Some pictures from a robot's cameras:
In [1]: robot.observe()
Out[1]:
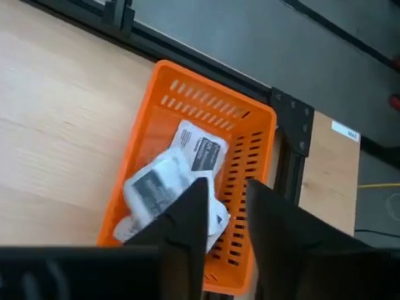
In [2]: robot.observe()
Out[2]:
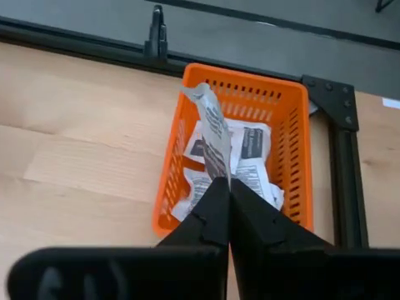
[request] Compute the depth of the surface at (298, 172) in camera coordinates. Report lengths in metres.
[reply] 0.216
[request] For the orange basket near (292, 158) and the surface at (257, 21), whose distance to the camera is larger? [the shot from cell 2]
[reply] surface at (257, 21)
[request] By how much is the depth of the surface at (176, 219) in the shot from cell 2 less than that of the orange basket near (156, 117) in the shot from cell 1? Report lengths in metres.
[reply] 0.046
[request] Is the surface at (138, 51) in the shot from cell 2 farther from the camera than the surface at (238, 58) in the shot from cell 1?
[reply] No
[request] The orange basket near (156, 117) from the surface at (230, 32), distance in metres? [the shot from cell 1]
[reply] 1.034
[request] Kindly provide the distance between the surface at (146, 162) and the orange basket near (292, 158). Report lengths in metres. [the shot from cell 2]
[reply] 0.128
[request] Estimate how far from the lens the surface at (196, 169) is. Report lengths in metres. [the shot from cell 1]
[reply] 0.252
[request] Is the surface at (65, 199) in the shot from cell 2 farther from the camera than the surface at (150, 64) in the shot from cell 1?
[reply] No
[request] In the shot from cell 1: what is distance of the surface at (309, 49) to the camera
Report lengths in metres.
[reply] 1.327
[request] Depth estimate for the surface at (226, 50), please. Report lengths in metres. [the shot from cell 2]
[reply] 1.271
